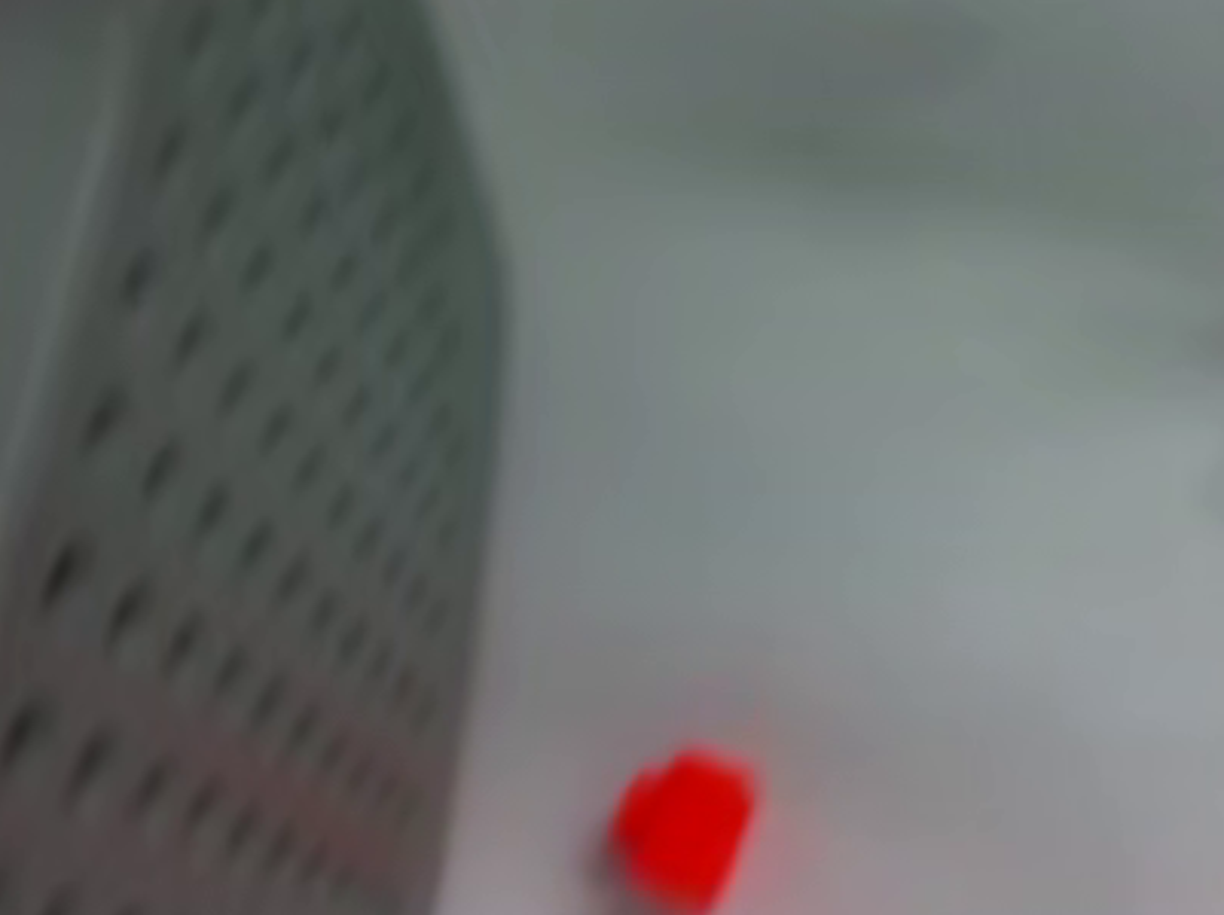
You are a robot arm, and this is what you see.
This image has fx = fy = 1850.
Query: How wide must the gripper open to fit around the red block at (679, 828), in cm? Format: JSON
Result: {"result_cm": 1.5}
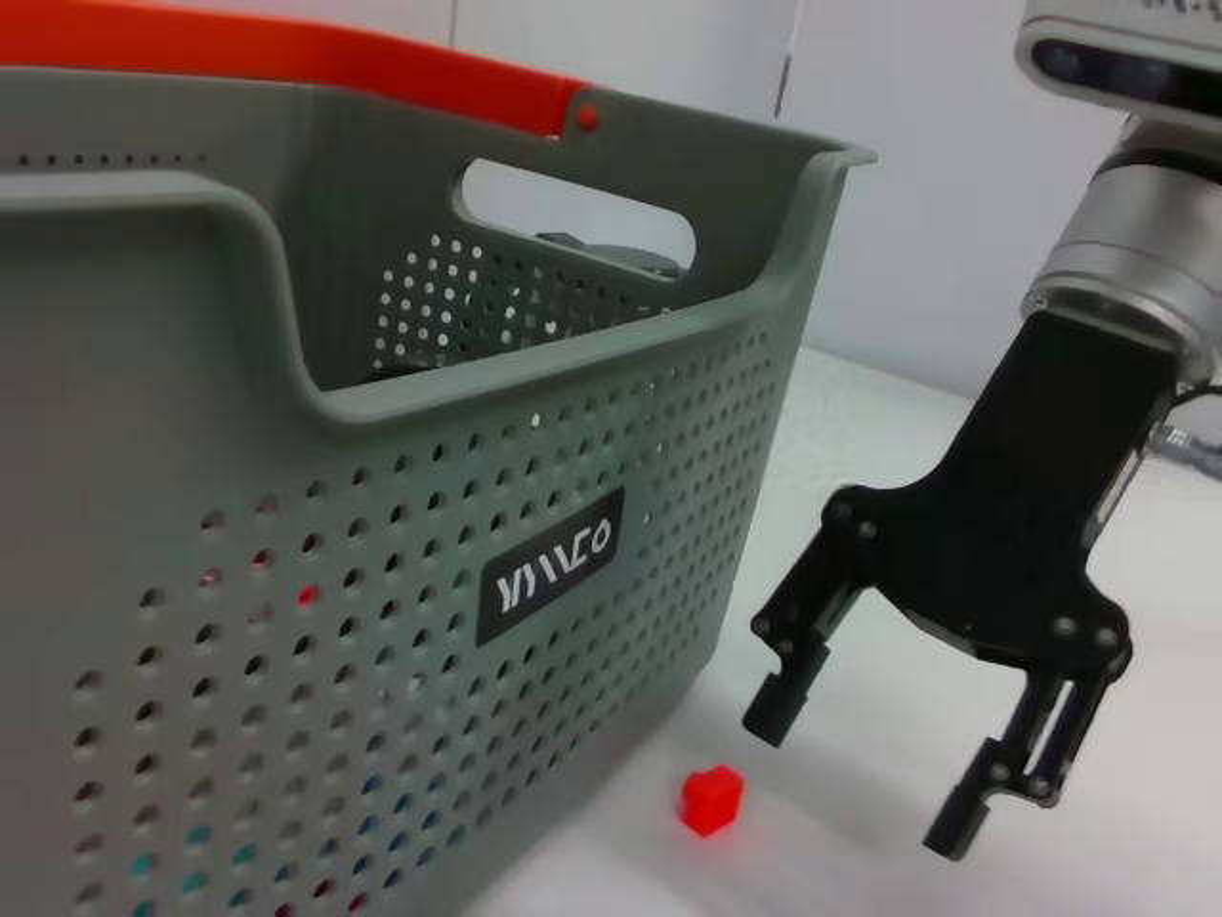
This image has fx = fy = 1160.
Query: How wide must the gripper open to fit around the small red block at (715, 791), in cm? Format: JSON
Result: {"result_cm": 1.8}
